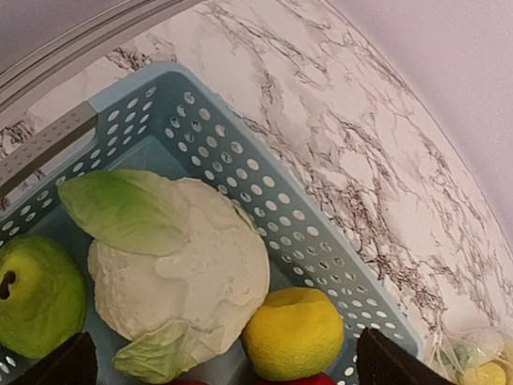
If a cloth is pulled across the picture starting from the left edge, which gets covered first: the lemon or the green pear?
The green pear.
If this picture were projected onto a screen, which side would the green pear be on for the audience in front: left or right?
Left.
If something is placed just right of the lemon in the picture, is it on the side of the lemon that faces the cabbage?
No.
